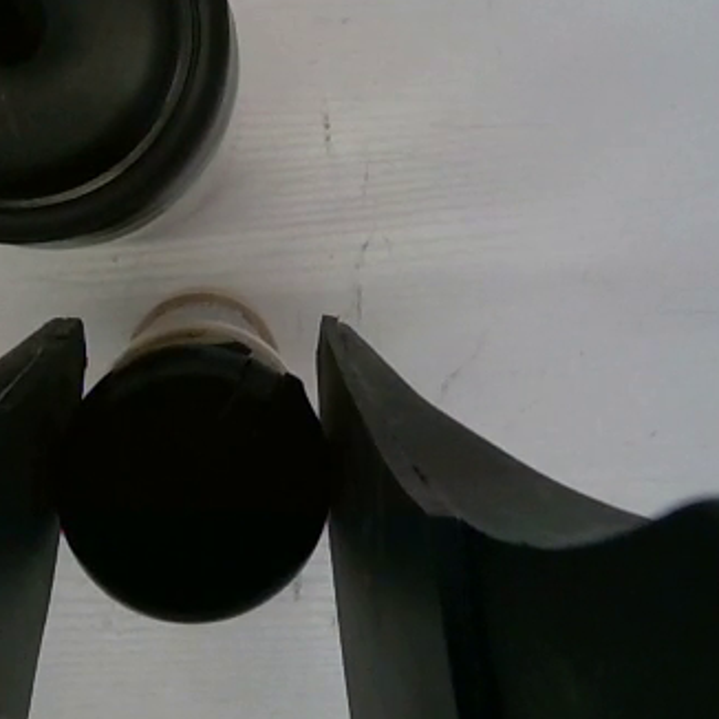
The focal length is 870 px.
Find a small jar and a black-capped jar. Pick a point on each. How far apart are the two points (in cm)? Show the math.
Small jar: at (192, 477), depth ≈ 11.8 cm
Black-capped jar: at (14, 27), depth ≈ 10.4 cm
Offset in the image plane ≈ 6.2 cm
Depth offset = 11.8 − 10.4 = 1.4 cm
Total distance = √(offset in the image plane² + depth offset²) = √(6.2² + 1.4²) = 6.4 cm
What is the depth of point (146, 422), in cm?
11.8
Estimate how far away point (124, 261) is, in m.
0.23
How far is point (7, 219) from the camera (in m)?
0.12
